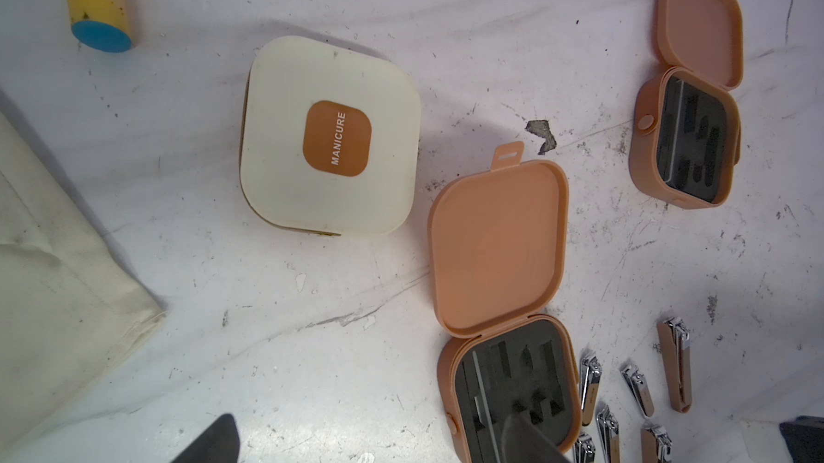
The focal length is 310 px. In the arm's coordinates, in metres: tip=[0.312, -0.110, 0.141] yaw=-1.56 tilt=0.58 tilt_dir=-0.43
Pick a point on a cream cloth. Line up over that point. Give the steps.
Cream cloth: pixel (11, 272)
Where the gripper would land: (327, 344)
Offset right in the image ≈ -0.170 m
Offset up in the image ≈ 0.047 m
Image right, in the arm's axes = (cos(yaw), sin(yaw)) = (cos(-1.56), sin(-1.56)) = (0.011, -1.000)
Image up, in the arm's axes = (-sin(yaw), cos(yaw)) = (1.000, 0.011)
Move = offset right × image right + offset up × image up = -0.170 × (0.011, -1.000) + 0.047 × (1.000, 0.011) = (0.045, 0.171) m
Goal = tip + move = (0.312, -0.110) + (0.045, 0.171) = (0.357, 0.061) m
Distance to move = √(0.045² + 0.171²) = 0.177 m
Lined up to begin with (within 0.02 m)? 0.177 ≥ 0.02, so no
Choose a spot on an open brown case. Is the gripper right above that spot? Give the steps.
Open brown case: pixel (498, 252)
Where the gripper would land: (327, 344)
Offset right in the image ≈ 0.117 m
Offset up in the image ≈ 0.059 m
Image right, in the arm's axes = (cos(yaw), sin(yaw)) = (cos(-1.56), sin(-1.56)) = (0.011, -1.000)
Image up, in the arm's axes = (-sin(yaw), cos(yaw)) = (1.000, 0.011)
Move = offset right × image right + offset up × image up = 0.117 × (0.011, -1.000) + 0.059 × (1.000, 0.011) = (0.060, -0.116) m
Goal = tip + move = (0.312, -0.110) + (0.060, -0.116) = (0.372, -0.226) m
Distance to move = √(0.060² + (-0.116)²) = 0.131 m
Lined up (within 0.02 m)? 0.131 ≥ 0.02, so no
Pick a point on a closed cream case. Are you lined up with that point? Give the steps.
Closed cream case: pixel (330, 137)
Where the gripper would land: (327, 344)
Offset right in the image ≈ -0.004 m
Offset up in the image ≈ 0.123 m
Image right, in the arm's axes = (cos(yaw), sin(yaw)) = (cos(-1.56), sin(-1.56)) = (0.011, -1.000)
Image up, in the arm's axes = (-sin(yaw), cos(yaw)) = (1.000, 0.011)
Move = offset right × image right + offset up × image up = -0.004 × (0.011, -1.000) + 0.123 × (1.000, 0.011) = (0.123, 0.005) m
Goal = tip + move = (0.312, -0.110) + (0.123, 0.005) = (0.435, -0.105) m
Distance to move = √(0.123² + 0.005²) = 0.123 m
Lined up (within 0.02 m)? 0.123 ≥ 0.02, so no
